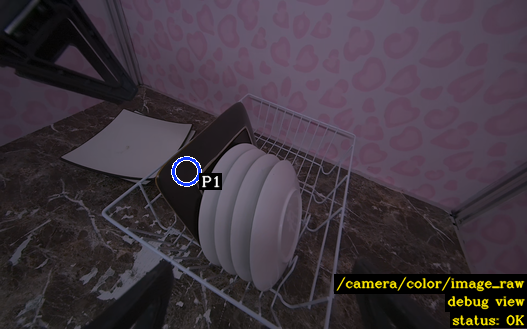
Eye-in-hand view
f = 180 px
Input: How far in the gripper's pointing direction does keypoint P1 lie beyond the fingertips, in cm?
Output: 14.0 cm
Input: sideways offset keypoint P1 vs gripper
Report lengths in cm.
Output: 9.2 cm left
